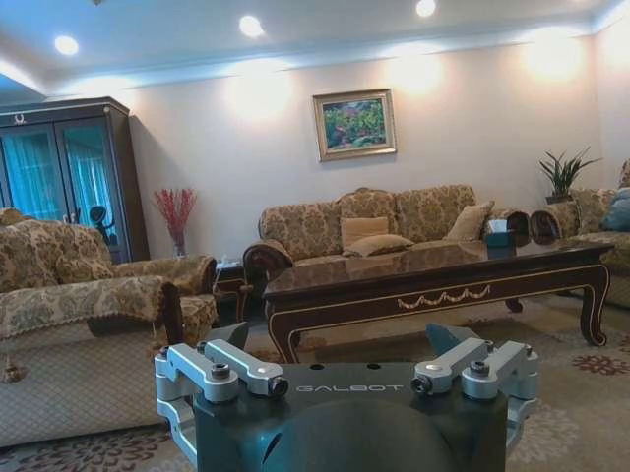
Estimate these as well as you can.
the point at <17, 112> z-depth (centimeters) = 330
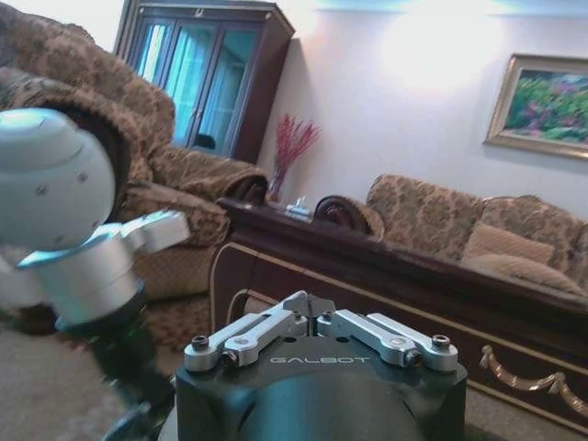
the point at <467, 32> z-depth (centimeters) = 273
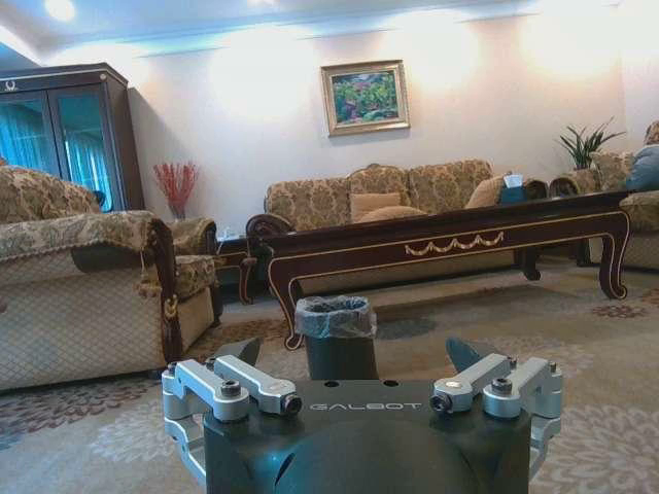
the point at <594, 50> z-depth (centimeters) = 400
